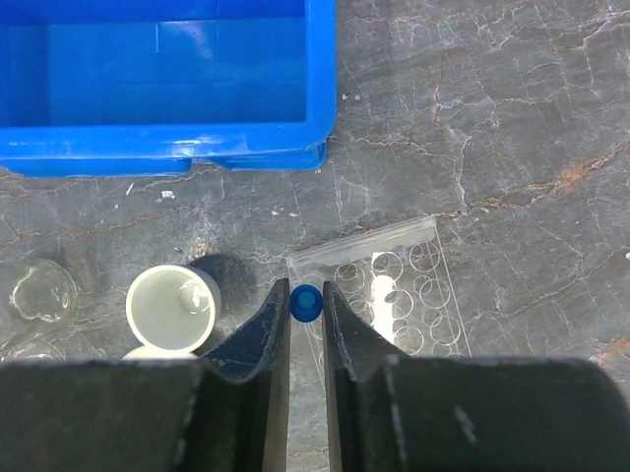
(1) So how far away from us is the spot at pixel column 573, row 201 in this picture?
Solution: Estimated at 21.4 centimeters.
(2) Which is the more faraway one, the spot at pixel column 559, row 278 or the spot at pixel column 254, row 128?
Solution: The spot at pixel column 559, row 278 sits farther back.
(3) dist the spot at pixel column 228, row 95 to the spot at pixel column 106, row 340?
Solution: Somewhere around 16.2 centimeters.
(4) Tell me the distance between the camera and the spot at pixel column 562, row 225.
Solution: 21.5 centimeters or so.
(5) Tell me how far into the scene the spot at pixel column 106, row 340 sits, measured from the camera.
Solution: That's 22.9 centimeters.
